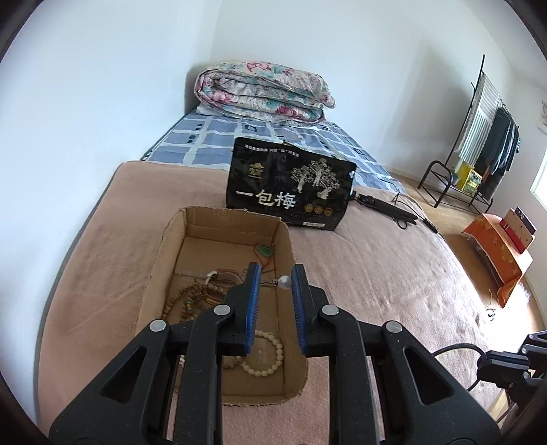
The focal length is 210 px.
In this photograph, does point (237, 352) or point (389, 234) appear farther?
point (389, 234)

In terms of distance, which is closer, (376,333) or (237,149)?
(376,333)

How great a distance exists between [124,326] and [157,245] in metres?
0.149

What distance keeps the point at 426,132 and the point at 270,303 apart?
2.283 m

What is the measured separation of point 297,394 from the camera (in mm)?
143

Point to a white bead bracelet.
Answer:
(270, 356)

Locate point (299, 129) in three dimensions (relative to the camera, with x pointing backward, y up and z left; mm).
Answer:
(-1053, 457, -134)

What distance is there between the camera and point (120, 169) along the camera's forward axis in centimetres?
40.3

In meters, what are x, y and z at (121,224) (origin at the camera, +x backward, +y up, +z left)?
(-0.312, -0.016, 0.280)

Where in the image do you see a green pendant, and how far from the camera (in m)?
[265, 252], 0.346 m

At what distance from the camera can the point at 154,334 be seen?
0.058 metres

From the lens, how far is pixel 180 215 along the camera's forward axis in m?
0.297

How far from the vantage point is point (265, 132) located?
2.899 feet

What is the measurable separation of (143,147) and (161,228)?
385mm

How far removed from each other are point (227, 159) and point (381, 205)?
18.36 inches

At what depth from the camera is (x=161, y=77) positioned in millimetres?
526

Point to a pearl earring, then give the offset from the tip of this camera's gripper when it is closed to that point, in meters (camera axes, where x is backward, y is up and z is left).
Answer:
(284, 281), offset (0.009, -0.005, -0.006)

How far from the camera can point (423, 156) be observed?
71.23 inches

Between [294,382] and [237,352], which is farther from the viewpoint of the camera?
[294,382]

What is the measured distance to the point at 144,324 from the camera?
0.553 feet
